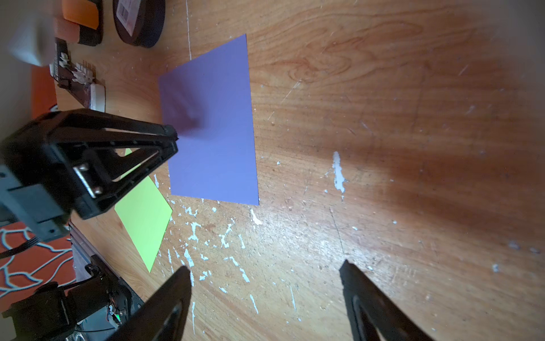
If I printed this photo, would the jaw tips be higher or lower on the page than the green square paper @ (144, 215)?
Lower.
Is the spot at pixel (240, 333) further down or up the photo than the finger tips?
Down.
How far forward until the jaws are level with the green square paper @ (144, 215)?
7.3 in.
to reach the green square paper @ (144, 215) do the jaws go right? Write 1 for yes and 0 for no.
0
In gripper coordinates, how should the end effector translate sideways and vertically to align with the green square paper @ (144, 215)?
Left by 8.0 in and down by 4.8 in.
